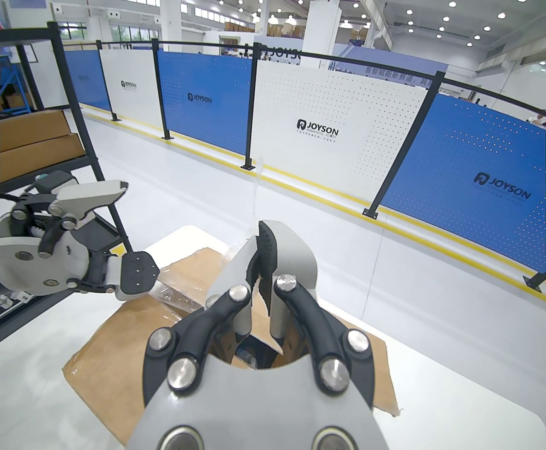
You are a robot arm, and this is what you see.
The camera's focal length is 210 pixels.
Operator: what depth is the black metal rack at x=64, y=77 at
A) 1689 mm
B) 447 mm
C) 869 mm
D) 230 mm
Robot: B)
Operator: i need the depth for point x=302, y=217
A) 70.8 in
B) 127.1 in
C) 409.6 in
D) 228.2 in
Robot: A)
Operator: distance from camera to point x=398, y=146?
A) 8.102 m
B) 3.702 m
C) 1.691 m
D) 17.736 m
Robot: C)
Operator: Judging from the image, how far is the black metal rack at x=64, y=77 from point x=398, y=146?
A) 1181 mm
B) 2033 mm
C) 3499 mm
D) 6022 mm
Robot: B)
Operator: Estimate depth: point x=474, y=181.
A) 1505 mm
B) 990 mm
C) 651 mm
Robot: A)
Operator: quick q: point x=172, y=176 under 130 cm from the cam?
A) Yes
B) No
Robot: B)
